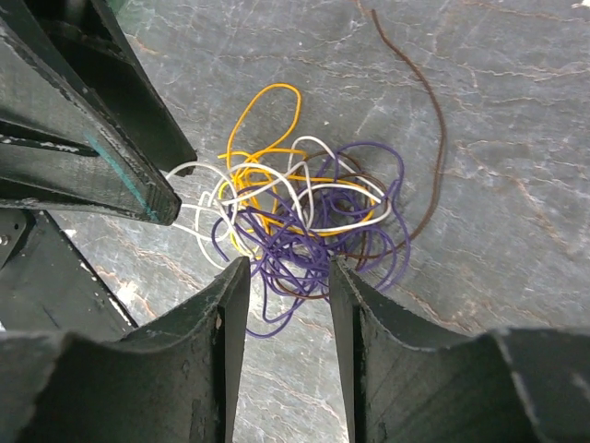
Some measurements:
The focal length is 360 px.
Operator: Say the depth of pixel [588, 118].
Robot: 7.5 in
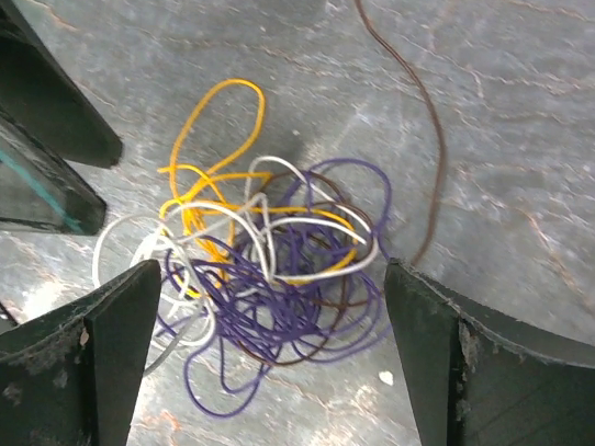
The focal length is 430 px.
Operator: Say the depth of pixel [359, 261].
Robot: 8.5 in
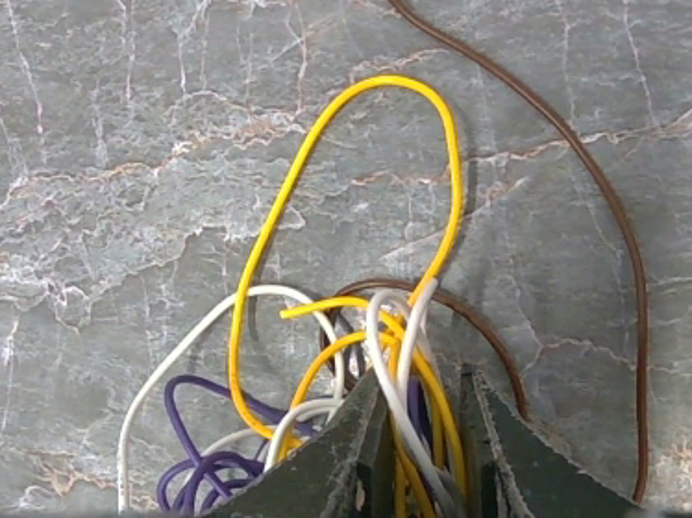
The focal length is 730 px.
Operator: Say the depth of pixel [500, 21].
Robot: 6.1 in
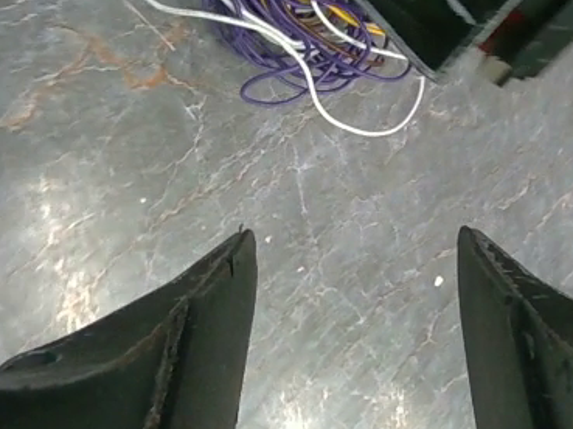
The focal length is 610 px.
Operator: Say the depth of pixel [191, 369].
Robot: 3.8 in
